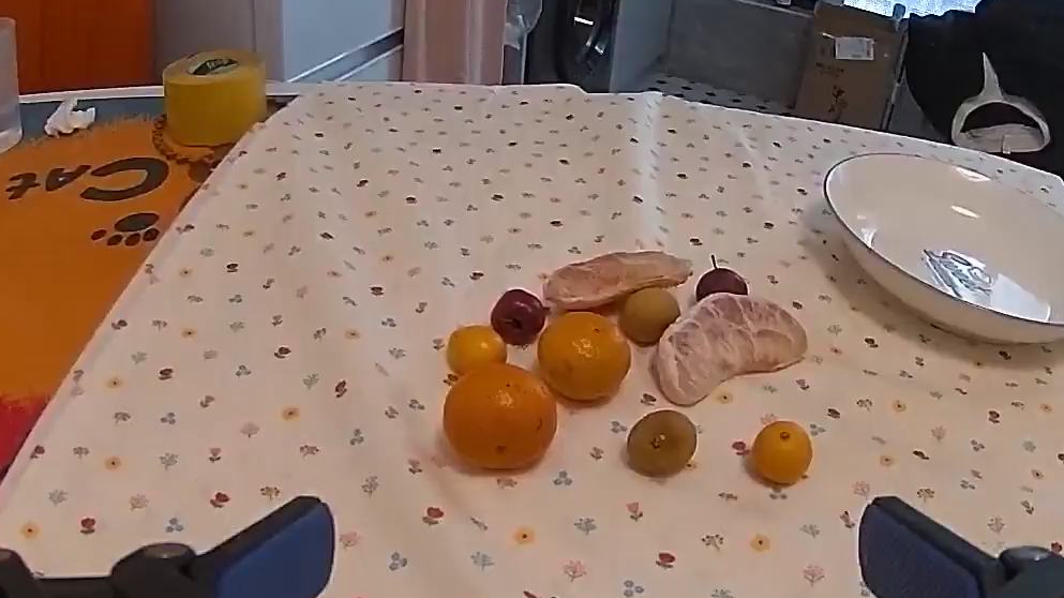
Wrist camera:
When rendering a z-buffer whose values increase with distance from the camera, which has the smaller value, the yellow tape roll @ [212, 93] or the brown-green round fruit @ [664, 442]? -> the brown-green round fruit
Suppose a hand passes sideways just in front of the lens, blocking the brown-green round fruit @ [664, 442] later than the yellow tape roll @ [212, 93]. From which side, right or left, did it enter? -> left
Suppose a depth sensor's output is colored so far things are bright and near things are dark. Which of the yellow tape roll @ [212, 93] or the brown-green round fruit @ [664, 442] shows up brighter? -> the yellow tape roll
